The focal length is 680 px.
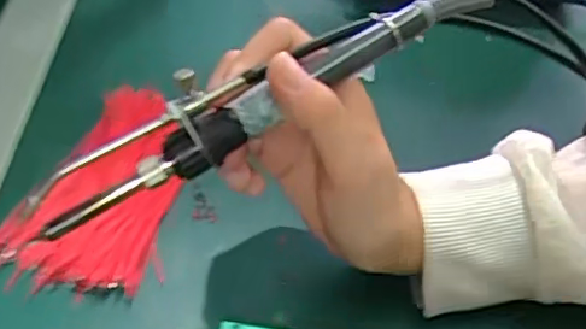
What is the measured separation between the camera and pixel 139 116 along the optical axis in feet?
1.30

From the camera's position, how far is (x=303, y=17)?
0.50 metres

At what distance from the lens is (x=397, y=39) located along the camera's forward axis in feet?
0.90

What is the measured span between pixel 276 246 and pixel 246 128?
4.01 inches

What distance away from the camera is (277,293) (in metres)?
0.33

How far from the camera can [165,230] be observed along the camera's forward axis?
1.137 ft

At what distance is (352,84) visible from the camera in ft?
0.91

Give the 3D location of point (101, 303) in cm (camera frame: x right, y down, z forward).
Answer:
(-8.8, 6.4, 31.5)

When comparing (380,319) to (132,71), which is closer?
(380,319)

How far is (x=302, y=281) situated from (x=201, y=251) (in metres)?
0.05

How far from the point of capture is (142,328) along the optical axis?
312 millimetres

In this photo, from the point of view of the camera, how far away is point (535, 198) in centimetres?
29.5

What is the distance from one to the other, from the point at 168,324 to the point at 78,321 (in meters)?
0.04

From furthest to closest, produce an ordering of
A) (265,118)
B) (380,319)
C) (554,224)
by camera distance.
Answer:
(380,319) > (554,224) > (265,118)

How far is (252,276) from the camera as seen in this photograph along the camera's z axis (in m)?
0.34

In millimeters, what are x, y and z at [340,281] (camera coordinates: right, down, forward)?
(24, 59, 341)

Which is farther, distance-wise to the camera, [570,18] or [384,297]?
[570,18]

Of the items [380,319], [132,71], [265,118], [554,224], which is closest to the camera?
[265,118]

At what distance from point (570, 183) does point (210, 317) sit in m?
0.18

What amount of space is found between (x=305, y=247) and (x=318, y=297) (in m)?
0.03

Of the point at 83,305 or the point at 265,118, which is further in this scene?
the point at 83,305

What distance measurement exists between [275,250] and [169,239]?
54 millimetres

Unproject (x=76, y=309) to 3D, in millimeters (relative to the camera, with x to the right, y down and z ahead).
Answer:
(-99, 66, 313)
